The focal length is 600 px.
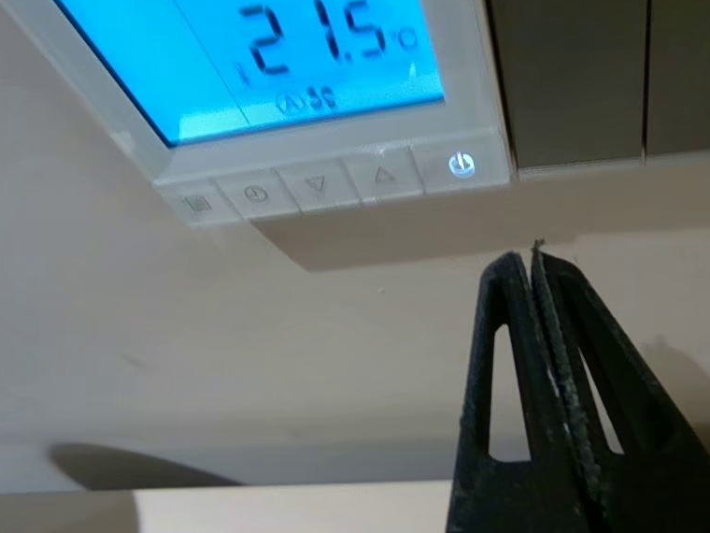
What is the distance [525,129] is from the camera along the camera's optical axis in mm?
120

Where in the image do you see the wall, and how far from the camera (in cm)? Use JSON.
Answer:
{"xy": [128, 330], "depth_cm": 23.3}

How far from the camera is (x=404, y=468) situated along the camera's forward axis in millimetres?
312

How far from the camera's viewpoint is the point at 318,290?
199 millimetres

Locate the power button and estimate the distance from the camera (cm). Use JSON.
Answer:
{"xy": [460, 164], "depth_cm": 12.8}

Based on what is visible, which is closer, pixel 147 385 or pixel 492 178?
pixel 492 178

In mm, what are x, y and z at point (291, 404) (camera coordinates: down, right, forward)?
(60, -27, 267)

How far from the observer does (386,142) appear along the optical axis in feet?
0.418

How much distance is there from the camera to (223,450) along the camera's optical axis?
0.317m

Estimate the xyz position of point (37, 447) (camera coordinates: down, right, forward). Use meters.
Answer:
(0.095, -0.163, 0.339)

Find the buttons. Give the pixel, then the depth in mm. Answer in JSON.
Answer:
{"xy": [318, 185], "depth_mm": 139}

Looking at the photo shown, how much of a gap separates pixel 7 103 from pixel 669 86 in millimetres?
146

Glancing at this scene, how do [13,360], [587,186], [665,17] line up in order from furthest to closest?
[13,360] → [587,186] → [665,17]

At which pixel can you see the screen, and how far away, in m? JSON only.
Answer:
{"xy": [248, 41], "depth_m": 0.115}

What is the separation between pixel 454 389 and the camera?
240 millimetres

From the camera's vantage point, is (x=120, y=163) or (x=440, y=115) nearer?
(x=440, y=115)

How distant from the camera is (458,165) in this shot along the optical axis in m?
0.128

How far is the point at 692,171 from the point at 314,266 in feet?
0.359

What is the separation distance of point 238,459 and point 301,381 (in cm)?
10.2

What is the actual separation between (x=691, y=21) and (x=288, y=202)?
0.296ft

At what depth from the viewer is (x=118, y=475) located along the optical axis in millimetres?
364

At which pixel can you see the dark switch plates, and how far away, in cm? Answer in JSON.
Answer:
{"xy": [706, 57], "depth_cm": 10.1}
